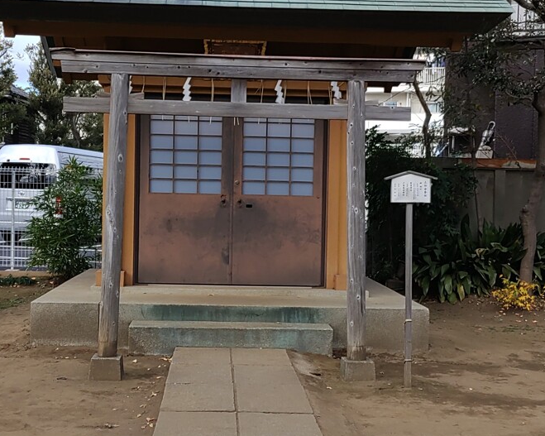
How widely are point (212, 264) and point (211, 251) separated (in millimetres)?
153

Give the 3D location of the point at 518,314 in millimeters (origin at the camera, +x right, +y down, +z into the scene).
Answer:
(3340, 1311, 9170)

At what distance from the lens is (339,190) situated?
8117 millimetres

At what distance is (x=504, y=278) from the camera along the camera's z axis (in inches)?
387

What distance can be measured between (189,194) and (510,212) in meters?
5.56

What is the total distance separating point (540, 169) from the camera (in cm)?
976

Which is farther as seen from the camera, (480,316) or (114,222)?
(480,316)

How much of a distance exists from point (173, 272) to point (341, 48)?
3361 millimetres

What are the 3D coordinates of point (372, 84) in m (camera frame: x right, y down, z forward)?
(1.16, -1.54, 7.62)

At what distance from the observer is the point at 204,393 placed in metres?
5.29

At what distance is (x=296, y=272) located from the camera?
8156mm

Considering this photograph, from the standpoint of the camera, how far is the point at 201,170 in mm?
8118

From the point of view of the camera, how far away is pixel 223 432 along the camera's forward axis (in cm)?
455

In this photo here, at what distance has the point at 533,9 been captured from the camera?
937 cm

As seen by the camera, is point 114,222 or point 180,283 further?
point 180,283

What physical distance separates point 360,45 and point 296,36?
131 centimetres

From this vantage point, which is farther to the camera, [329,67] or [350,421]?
[329,67]

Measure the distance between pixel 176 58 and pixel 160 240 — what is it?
9.29 feet

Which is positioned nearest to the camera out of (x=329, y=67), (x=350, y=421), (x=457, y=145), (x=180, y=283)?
(x=350, y=421)

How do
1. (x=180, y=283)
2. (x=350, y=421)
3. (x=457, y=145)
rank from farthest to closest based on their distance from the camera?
(x=457, y=145)
(x=180, y=283)
(x=350, y=421)

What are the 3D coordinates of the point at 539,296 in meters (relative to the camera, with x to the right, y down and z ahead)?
(3.87, 1.13, 9.76)

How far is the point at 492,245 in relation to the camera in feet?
32.6

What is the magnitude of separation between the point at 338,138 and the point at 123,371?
12.6 feet
